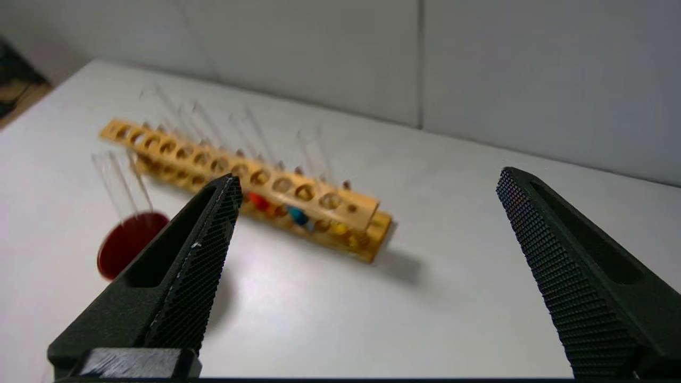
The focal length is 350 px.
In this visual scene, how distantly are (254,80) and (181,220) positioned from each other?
0.555 metres

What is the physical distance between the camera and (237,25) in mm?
508

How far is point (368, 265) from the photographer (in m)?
0.397

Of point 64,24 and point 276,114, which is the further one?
point 64,24

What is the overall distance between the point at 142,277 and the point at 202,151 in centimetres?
36.6

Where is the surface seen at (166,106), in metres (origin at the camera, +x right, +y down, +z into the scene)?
(-0.329, -0.166, 0.642)

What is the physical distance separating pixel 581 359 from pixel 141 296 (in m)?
0.103

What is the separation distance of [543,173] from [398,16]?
258 millimetres

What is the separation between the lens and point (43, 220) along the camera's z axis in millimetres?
520

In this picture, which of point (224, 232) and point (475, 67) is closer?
point (224, 232)

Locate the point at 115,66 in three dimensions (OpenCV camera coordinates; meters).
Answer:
(-0.507, -0.287, 0.764)

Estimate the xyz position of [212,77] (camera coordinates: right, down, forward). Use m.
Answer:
(-0.248, -0.223, 0.652)

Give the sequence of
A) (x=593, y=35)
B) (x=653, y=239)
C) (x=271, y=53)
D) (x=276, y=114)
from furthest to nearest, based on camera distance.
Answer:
(x=276, y=114)
(x=271, y=53)
(x=653, y=239)
(x=593, y=35)

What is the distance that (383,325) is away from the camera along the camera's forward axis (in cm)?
35.7

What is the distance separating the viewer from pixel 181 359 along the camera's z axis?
0.207ft

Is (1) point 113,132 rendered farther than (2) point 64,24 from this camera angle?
No

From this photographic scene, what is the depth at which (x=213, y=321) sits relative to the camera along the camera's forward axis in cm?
38.8

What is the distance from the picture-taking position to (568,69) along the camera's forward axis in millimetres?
338

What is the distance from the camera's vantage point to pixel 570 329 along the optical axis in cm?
8.6

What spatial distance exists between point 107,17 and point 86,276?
0.500 m

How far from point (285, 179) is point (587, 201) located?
1.137 ft

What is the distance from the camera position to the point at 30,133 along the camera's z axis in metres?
0.665

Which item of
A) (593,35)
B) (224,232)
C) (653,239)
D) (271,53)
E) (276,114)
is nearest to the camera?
(224,232)
